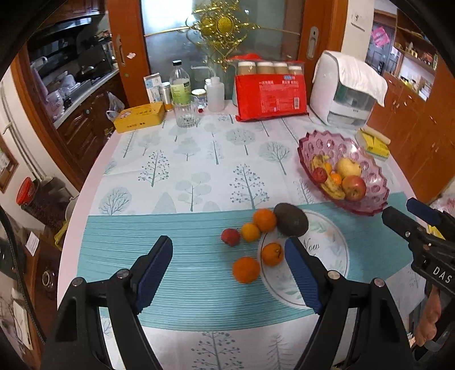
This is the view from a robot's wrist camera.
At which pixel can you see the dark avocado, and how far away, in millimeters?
(291, 219), 289mm
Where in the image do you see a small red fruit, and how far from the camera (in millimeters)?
(230, 236), 290mm
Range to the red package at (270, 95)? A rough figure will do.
About 487mm from the camera.
